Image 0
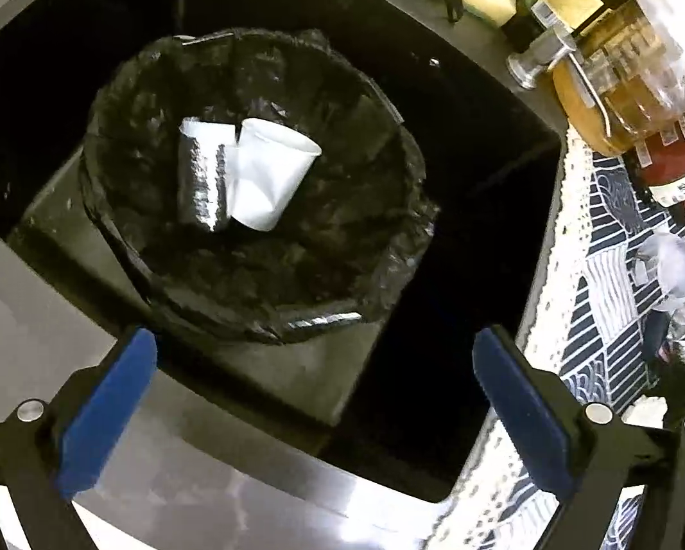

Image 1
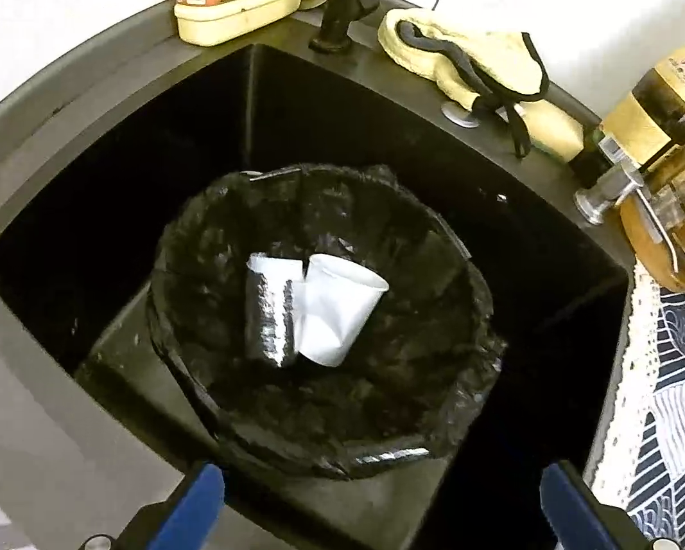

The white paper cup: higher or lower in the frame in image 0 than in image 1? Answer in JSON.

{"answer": "higher"}

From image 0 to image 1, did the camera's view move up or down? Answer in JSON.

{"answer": "up"}

